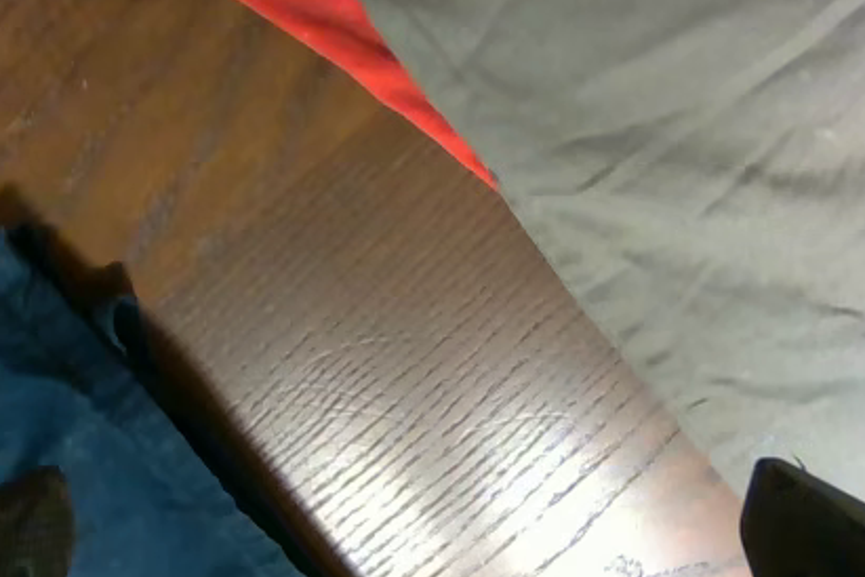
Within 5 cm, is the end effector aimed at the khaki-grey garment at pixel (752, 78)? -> No.
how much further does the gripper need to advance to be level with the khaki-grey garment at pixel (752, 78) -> 0.127 m.
